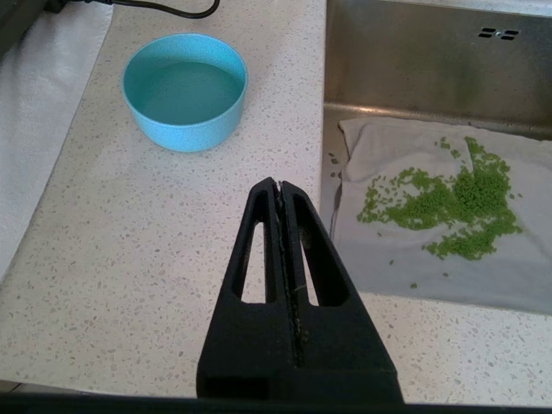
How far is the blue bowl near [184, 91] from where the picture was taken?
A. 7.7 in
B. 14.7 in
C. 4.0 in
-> B
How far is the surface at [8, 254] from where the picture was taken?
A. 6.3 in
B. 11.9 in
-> B
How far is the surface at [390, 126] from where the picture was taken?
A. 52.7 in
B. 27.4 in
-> B
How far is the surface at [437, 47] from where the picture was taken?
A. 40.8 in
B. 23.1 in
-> B
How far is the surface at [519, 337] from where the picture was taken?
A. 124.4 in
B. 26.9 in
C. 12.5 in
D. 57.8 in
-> C
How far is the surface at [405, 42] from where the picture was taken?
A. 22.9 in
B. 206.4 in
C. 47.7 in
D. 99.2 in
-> A
